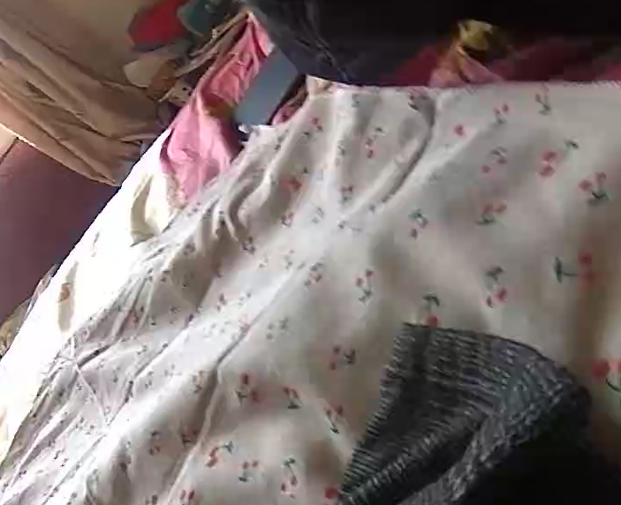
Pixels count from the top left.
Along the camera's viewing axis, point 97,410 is 55.2 cm out.
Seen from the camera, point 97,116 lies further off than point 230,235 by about 155.1 cm.
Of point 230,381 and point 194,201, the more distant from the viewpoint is point 194,201.
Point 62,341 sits 72.1 cm from the camera.
